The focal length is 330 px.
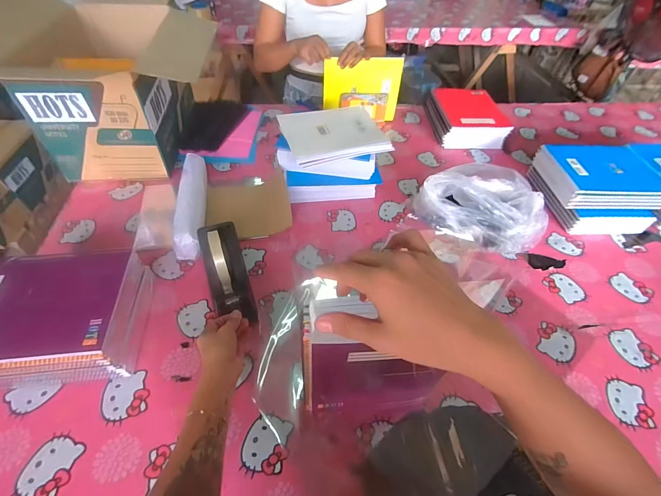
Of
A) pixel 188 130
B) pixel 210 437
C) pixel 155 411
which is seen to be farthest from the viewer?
pixel 188 130

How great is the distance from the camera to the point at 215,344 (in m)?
0.495

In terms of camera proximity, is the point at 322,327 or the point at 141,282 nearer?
the point at 322,327

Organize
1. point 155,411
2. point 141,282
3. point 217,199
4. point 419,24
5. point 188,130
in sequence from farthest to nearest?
point 419,24 > point 188,130 > point 217,199 > point 141,282 > point 155,411

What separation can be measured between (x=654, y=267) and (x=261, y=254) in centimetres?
98.5

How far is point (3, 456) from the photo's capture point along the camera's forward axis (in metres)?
0.513

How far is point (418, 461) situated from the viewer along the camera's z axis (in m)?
0.535

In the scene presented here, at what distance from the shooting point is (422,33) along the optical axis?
6.878 feet

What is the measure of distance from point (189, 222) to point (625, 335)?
3.185 feet

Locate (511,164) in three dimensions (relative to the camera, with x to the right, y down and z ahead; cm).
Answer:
(60.1, -27.8, 110.5)

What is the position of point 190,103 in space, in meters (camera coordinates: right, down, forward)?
(-0.491, -0.507, 1.162)

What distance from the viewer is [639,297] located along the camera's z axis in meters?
0.776

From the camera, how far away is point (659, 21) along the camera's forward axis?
1634 millimetres

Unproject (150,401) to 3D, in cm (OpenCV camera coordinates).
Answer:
(-30.9, 26.5, 57.2)

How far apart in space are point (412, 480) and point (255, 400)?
11.18 inches

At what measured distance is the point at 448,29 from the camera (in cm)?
206.6

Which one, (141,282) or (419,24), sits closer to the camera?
(141,282)

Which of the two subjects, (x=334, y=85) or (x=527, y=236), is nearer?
(x=527, y=236)

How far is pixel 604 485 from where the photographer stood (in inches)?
10.14

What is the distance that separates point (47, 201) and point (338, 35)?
6.814 ft

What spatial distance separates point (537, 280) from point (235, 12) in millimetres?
2338

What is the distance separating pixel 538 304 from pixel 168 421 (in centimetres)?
77.4

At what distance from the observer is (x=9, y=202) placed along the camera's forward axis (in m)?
1.818
